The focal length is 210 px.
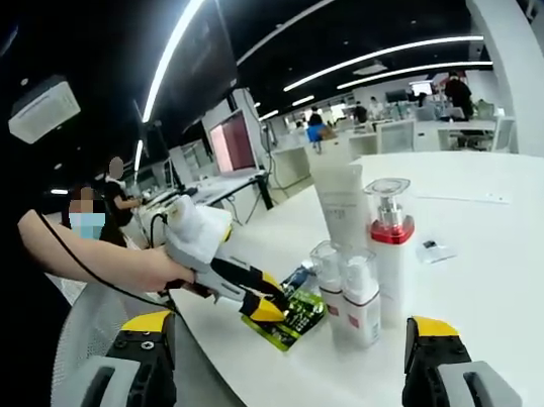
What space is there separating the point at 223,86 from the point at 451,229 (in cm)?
69.3

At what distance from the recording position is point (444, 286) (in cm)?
20.0

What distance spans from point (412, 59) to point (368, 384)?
223.66 inches

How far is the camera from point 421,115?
313.8 cm

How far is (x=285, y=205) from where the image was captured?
754 millimetres

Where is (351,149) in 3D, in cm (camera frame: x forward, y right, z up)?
(252.7, 100.0, 69.6)

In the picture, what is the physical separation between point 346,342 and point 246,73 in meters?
4.982

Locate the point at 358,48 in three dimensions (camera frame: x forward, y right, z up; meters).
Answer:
(3.410, 1.781, 3.382)

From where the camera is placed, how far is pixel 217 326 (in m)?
0.289

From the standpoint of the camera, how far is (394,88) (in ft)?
12.884

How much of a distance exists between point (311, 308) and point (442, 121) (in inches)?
130.10

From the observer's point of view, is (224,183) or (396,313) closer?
(396,313)

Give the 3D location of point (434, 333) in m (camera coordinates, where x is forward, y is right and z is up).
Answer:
(0.063, 0.075, -0.059)

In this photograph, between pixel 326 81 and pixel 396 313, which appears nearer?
pixel 396 313

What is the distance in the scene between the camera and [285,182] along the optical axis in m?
3.844

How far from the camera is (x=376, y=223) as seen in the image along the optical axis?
17.6cm

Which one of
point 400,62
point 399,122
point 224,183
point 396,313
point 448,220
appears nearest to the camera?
point 396,313

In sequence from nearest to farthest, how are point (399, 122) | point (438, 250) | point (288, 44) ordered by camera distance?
point (438, 250), point (399, 122), point (288, 44)

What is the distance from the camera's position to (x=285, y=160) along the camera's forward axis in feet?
12.247

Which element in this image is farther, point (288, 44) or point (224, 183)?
point (288, 44)

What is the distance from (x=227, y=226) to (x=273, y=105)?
5.391 m

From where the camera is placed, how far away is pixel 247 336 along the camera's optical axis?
0.254 meters

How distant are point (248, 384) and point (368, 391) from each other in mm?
135
